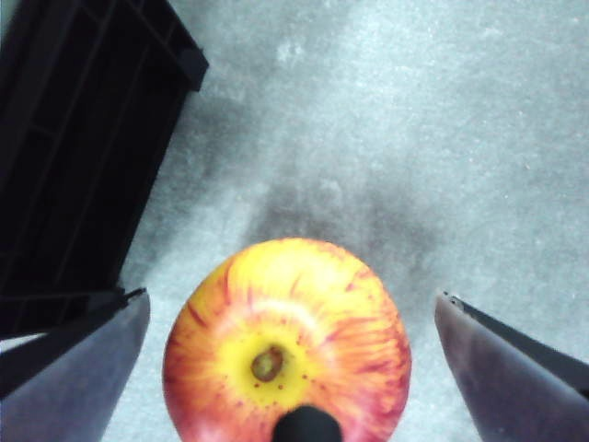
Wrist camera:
For pointing at the plate rack at (78, 157), the required shift in the wrist image is up.
To be in line with the plate rack at (78, 157), the fingertips should slide 7cm to the left.
The gap between the jaw tips and the apple at (287, 343) is about 3cm.
